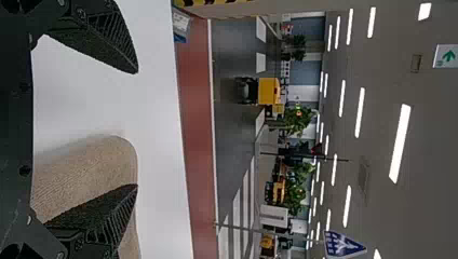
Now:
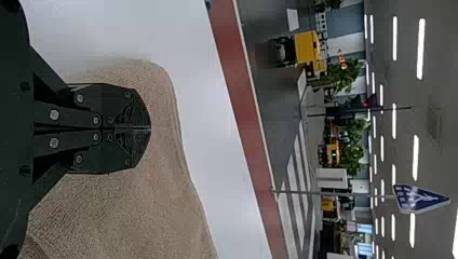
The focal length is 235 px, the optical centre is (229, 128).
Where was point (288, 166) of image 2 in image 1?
[235, 200]
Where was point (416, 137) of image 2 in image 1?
[349, 187]
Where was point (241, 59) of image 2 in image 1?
[206, 92]
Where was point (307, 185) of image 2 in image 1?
[250, 220]
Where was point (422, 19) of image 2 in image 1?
[363, 88]
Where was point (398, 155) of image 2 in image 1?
[333, 202]
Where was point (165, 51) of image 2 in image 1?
[133, 119]
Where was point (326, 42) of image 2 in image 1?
[287, 88]
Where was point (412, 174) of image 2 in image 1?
[343, 220]
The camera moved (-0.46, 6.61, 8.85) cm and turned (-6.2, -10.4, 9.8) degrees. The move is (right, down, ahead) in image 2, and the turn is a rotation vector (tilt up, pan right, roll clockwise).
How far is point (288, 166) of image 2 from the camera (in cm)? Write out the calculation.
In image 1: (235, 200)
Lens distortion: small
With the camera's turn undone = (235, 200) rotated by (6.2, 10.4, -9.8) degrees = (288, 169)
Parallax in y = 169 - 166 = 3 px, too small to triangulate
Depth by eye ≈ 472.1 cm
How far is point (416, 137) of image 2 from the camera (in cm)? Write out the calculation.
In image 1: (349, 187)
Lens distortion: small
With the camera's turn undone = (349, 187) rotated by (6.2, 10.4, -9.8) degrees = (413, 139)
Parallax in x = 413 - 416 = -3 px, too small to triangulate
Depth by eye ≈ 564.8 cm
